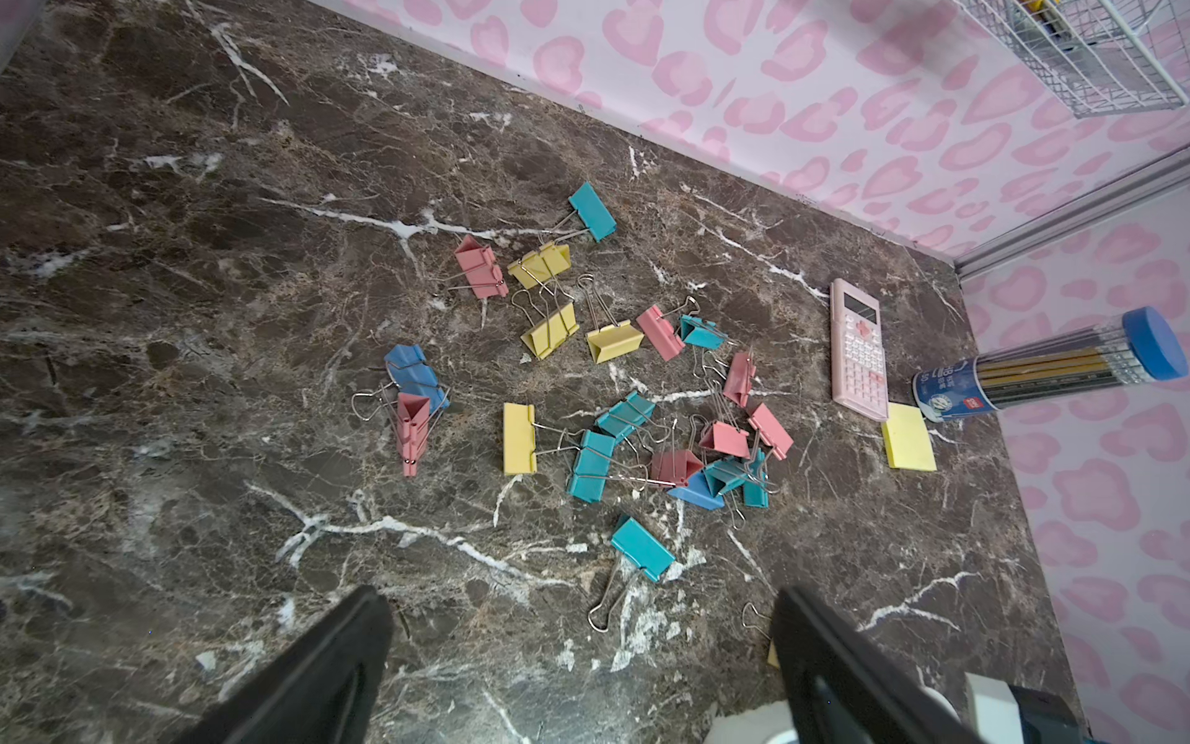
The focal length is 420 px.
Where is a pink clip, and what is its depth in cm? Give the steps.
Location: (762, 420)
Edges: (754, 409), (787, 452)
Size in pixels = sqrt((787 - 754)^2 + (452 - 409)^2) = 54 px
True size ≈ 5.3 cm
Distance from the camera = focal length * true size / size in pixels = 420 * 5.3 / 54 = 41.2 cm
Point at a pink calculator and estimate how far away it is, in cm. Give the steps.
Location: (857, 352)
Edges: (856, 288), (860, 413)
Size in pixels = sqrt((860 - 856)^2 + (413 - 288)^2) = 125 px
True size ≈ 16.4 cm
Distance from the camera = focal length * true size / size in pixels = 420 * 16.4 / 125 = 55.1 cm
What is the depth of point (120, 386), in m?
0.25
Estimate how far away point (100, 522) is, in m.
0.23
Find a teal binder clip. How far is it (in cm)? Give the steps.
Location: (597, 218)
Edges: (578, 190), (608, 235)
Size in pixels = sqrt((608 - 578)^2 + (235 - 190)^2) = 54 px
True size ≈ 5.3 cm
Distance from the camera = focal length * true size / size in pixels = 420 * 5.3 / 54 = 41.2 cm
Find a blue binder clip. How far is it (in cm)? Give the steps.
Location: (634, 540)
Edges: (618, 528), (666, 570)
Size in pixels = sqrt((666 - 618)^2 + (570 - 528)^2) = 64 px
True size ≈ 5.1 cm
Distance from the camera = focal length * true size / size in pixels = 420 * 5.1 / 64 = 33.5 cm
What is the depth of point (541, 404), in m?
0.35
